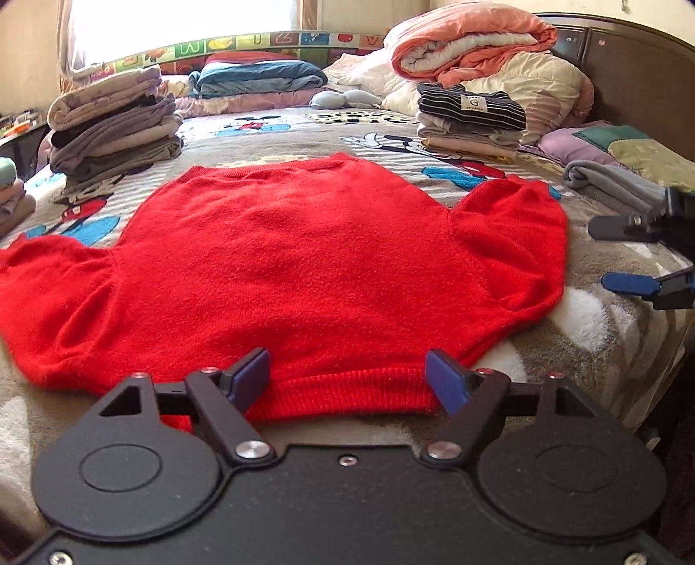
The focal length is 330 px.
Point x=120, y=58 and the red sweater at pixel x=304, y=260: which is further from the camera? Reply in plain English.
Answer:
Checking point x=120, y=58 against the red sweater at pixel x=304, y=260, the farther from the camera turns out to be point x=120, y=58.
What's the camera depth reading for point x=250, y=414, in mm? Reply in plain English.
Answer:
Looking through the camera, point x=250, y=414 is about 131 mm away.
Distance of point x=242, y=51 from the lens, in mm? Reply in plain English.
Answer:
In this image, the depth of point x=242, y=51 is roughly 1310 mm.
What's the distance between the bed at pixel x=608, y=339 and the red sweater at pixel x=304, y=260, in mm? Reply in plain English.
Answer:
The actual distance between the bed at pixel x=608, y=339 and the red sweater at pixel x=304, y=260 is close to 232 mm.
